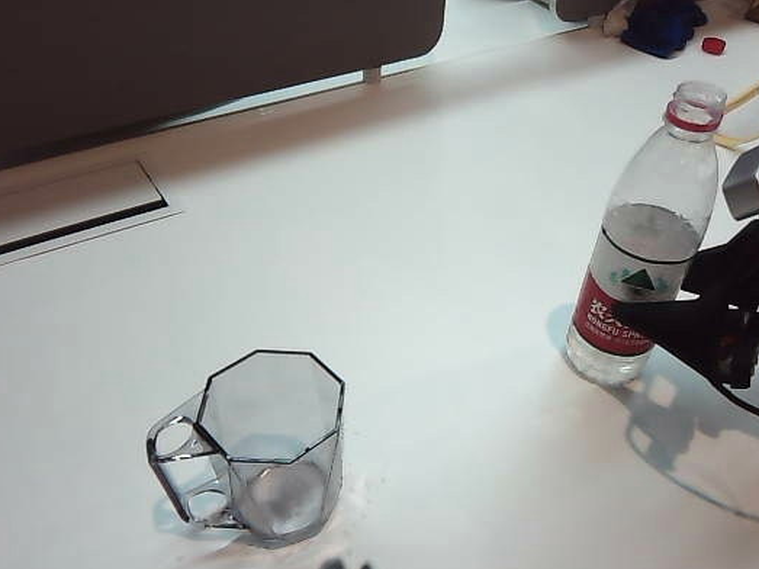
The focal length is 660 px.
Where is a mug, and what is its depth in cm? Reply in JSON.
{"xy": [251, 479], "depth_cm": 34.4}
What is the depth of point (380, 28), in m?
0.790
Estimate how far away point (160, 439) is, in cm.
45.0
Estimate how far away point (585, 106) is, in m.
0.839
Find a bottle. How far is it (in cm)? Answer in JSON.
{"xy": [658, 214], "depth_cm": 40.2}
